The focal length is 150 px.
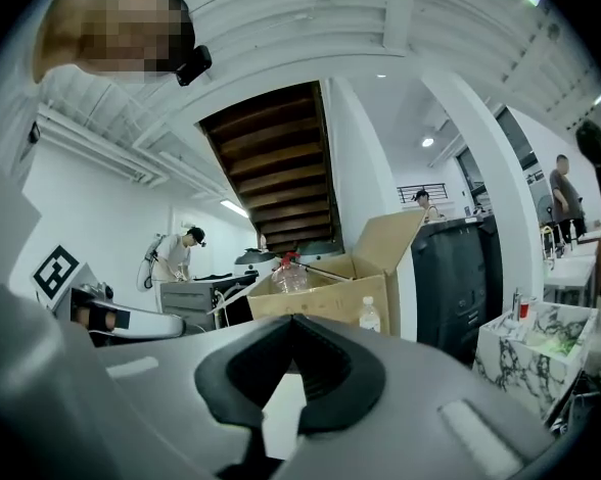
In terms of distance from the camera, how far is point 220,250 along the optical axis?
3.326m

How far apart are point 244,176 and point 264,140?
56.6cm

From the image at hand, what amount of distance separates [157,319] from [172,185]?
3.083m

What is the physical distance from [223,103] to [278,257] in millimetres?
1694

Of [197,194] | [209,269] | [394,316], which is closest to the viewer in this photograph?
[394,316]

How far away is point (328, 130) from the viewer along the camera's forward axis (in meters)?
1.672

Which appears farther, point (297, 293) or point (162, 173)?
point (162, 173)

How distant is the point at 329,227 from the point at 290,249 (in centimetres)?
78.1

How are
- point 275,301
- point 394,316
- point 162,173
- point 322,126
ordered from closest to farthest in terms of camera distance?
point 275,301, point 394,316, point 322,126, point 162,173

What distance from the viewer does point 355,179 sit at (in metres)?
1.222

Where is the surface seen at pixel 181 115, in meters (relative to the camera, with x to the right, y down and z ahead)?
(-1.108, -1.176, 0.981)

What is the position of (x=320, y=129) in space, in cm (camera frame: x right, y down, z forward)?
(21.7, -115.2, 140.2)

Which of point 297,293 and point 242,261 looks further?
point 242,261

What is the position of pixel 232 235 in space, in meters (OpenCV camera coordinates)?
(-1.805, -0.121, 3.890)

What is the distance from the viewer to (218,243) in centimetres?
329.3

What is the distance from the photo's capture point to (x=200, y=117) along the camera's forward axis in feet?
3.578

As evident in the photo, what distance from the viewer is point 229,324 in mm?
789

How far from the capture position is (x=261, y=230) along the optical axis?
2.555 m

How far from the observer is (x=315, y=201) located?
220.7cm

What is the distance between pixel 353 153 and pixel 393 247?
2.962 ft

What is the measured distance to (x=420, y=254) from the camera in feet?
2.617

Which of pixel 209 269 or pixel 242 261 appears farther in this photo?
pixel 209 269

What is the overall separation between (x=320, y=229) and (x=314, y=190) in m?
0.772
